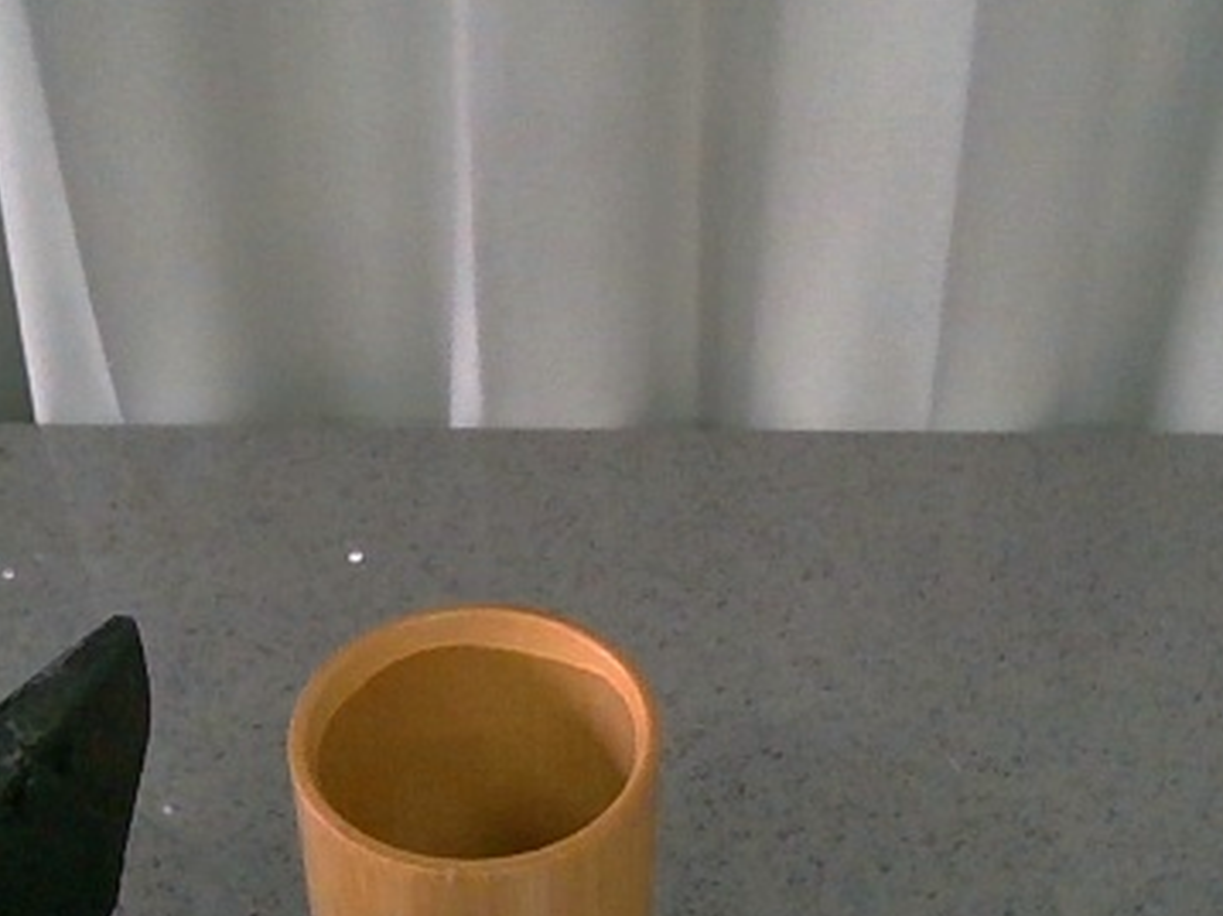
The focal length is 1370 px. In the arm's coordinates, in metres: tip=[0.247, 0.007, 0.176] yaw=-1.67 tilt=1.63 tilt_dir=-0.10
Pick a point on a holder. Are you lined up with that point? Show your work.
Holder: pixel (476, 880)
Spot straight below the gripper: below the picture
Gap right in the picture: about -0.029 m
Gap up in the picture: about 0.113 m
Picture right, in the arm's axes = (cos(yaw), sin(yaw)) = (cos(-1.67), sin(-1.67)) = (-0.099, -0.995)
Picture up, in the arm's axes = (-sin(yaw), cos(yaw)) = (0.995, -0.099)
Move = gap right * picture right + gap up * picture up = -0.029 * (-0.099, -0.995) + 0.113 * (0.995, -0.099) = (0.115, 0.018) m
Goal = tip + move = (0.247, 0.007) + (0.115, 0.018) = (0.362, 0.025) m
Length of the move = sqrt(0.115^2 + 0.018^2) = 0.116 m
Lined up (within 0.02 m)? 0.116 >= 0.02, so no
